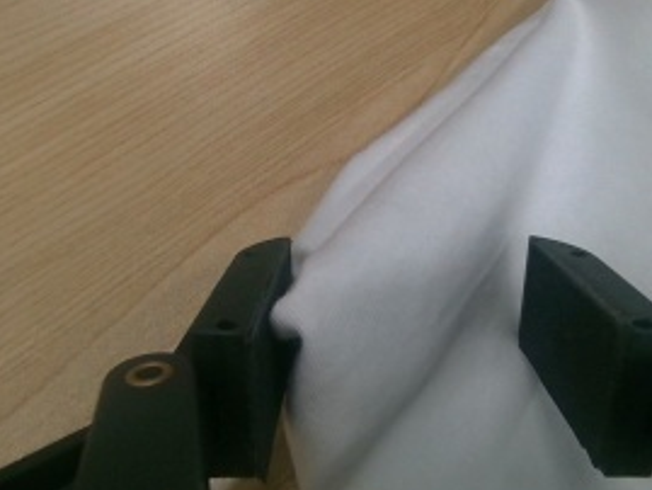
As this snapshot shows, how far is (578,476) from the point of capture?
8.2 centimetres

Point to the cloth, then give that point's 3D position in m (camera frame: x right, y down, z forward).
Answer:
(590, 178), at (0.062, -0.016, 0.120)

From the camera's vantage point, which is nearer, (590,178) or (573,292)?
(573,292)

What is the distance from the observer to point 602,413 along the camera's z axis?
69 millimetres

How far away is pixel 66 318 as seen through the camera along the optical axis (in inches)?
4.43

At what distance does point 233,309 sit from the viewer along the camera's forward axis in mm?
78

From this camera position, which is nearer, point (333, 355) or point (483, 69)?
point (333, 355)

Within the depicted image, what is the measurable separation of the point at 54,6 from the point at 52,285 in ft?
0.296

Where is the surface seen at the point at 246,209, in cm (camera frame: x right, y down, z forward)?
(-1.9, -0.8, 12.5)

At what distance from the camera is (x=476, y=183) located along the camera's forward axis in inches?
4.28

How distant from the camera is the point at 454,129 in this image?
11.8cm

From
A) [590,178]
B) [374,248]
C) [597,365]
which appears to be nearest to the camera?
[597,365]

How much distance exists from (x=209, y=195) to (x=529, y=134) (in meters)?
0.077

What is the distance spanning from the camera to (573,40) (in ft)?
0.478

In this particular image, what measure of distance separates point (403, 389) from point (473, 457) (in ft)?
0.051

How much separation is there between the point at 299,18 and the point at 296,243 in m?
0.083

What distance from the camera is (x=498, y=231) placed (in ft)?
0.353

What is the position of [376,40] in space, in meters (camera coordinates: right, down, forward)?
(0.015, -0.059, 0.152)
